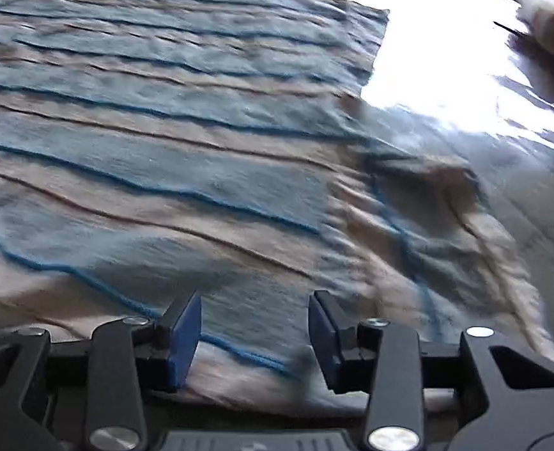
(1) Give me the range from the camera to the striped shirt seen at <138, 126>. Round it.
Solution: Roughly 26cm from the viewpoint.
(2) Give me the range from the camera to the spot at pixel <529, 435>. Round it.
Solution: Roughly 5cm from the viewpoint.
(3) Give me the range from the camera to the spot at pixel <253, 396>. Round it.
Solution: Roughly 15cm from the viewpoint.
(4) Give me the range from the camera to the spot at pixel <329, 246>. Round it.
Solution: Roughly 21cm from the viewpoint.
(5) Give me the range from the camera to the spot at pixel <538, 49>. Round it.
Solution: Roughly 41cm from the viewpoint.
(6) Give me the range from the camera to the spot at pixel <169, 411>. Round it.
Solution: Roughly 15cm from the viewpoint.
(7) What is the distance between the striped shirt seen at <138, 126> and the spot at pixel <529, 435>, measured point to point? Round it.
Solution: 26cm or so.
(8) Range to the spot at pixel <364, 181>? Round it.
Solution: That's 24cm.
